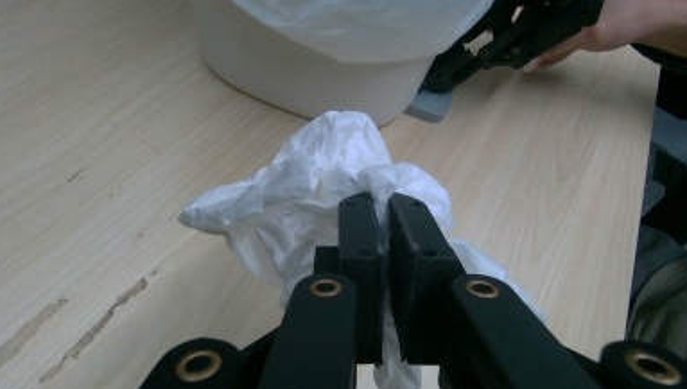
Q1. What's the z-distance of the surface at (x=513, y=8) from the camera?
A1. 30.0 cm

Q2. What is the Euclidean distance between the tissue at (x=313, y=190) and the surface at (x=513, y=8)?
A2. 26.7 cm

Q3. Compute the depth of the tissue at (x=313, y=190) in camera coordinates.
A3. 12.4 cm

